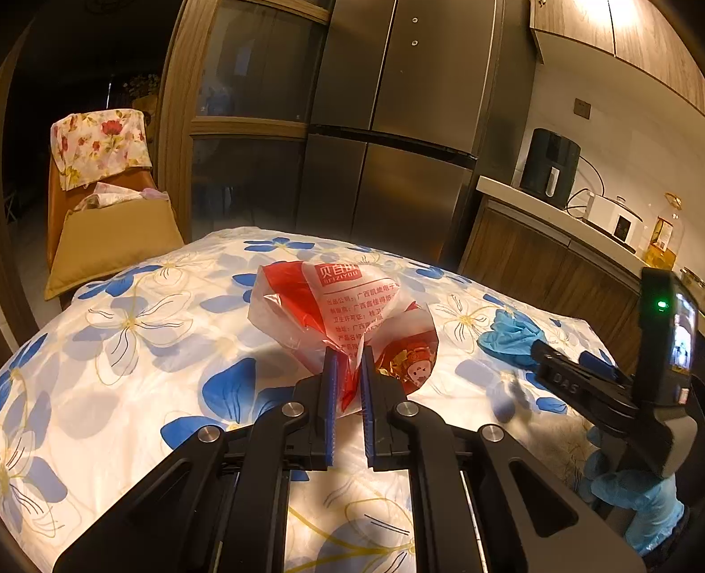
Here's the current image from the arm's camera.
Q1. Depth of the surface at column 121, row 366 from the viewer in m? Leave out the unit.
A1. 0.133

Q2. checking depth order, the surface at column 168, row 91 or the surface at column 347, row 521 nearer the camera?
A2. surface at column 347, row 521

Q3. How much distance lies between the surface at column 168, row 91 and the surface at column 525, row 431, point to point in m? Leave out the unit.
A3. 1.138

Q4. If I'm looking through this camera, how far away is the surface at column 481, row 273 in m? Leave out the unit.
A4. 0.850

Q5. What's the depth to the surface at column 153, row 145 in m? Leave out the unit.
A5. 0.685

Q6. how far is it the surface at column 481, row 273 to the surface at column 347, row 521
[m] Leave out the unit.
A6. 0.878

